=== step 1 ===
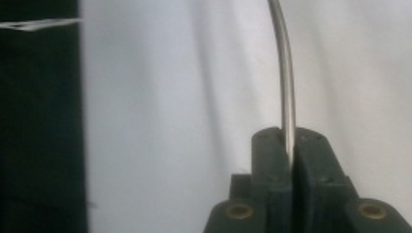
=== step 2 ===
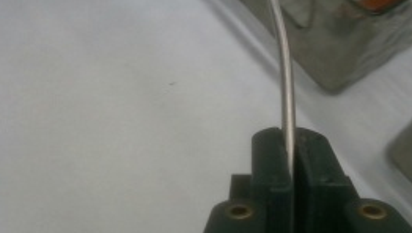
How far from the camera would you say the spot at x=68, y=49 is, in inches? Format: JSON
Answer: {"value_in": 9.9}
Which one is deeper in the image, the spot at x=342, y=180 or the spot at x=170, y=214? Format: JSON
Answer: {"value": "spot at x=170, y=214"}
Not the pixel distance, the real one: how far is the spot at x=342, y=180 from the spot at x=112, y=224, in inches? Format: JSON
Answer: {"value_in": 6.0}
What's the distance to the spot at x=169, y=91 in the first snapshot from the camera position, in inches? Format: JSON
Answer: {"value_in": 7.0}
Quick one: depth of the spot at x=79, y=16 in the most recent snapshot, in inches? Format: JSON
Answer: {"value_in": 10.5}
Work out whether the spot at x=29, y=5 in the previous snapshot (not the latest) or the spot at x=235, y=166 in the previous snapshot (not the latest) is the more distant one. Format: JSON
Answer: {"value": "spot at x=29, y=5 in the previous snapshot (not the latest)"}
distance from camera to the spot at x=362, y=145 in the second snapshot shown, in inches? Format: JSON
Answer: {"value_in": 8.1}
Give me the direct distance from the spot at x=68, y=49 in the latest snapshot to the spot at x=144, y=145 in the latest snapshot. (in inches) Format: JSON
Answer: {"value_in": 3.6}
